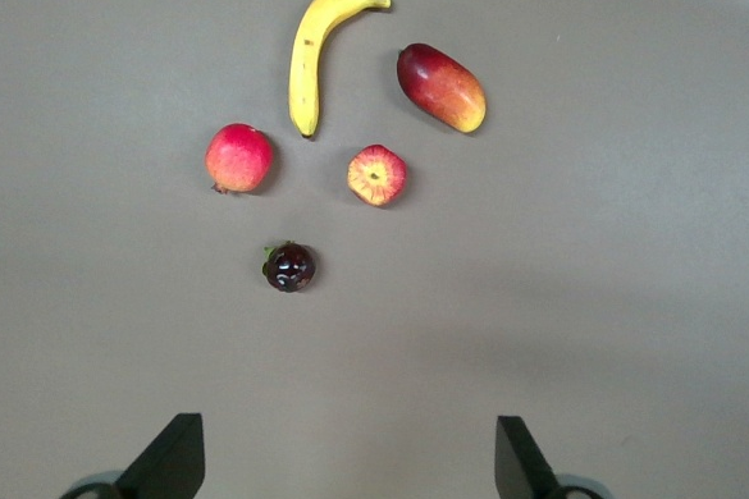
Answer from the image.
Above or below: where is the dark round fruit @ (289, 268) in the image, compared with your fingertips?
above
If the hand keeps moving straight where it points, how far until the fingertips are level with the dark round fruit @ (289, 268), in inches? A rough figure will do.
17 in
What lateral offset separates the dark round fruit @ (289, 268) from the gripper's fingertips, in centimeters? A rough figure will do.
10 cm left
